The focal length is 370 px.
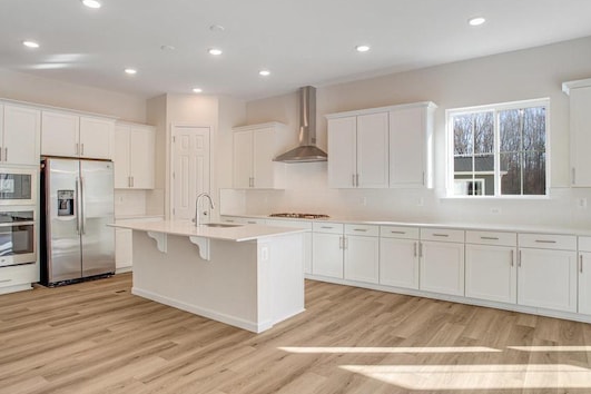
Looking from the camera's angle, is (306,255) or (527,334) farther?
(306,255)

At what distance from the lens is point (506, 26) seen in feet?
12.4

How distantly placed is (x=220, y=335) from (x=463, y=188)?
11.6ft

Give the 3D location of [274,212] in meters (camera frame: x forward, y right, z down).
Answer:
(6.61, -0.37, 0.27)

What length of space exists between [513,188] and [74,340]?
495 centimetres

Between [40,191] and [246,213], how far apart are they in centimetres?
315

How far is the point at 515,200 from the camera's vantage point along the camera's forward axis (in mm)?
4421

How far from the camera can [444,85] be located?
16.2 ft

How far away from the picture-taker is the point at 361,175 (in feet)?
17.4

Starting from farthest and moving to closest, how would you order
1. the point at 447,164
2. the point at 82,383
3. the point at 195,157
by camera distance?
the point at 195,157 > the point at 447,164 > the point at 82,383

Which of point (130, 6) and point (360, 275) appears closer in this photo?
point (130, 6)

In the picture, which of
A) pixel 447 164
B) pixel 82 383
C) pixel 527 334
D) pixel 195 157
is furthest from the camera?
pixel 195 157

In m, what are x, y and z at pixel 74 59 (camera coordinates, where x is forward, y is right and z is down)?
(4.83, -2.80, -1.74)

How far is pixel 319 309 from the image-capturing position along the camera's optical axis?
160 inches

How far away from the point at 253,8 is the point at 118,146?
369 centimetres

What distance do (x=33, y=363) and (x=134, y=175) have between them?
3915 millimetres

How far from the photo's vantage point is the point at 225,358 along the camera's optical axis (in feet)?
9.43

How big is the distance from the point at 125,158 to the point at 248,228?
340 centimetres

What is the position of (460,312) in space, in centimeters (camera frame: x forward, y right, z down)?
(396, 177, 124)

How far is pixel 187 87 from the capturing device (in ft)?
20.0

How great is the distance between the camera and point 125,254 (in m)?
6.03

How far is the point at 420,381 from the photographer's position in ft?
8.21

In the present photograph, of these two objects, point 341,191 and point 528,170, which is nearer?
point 528,170
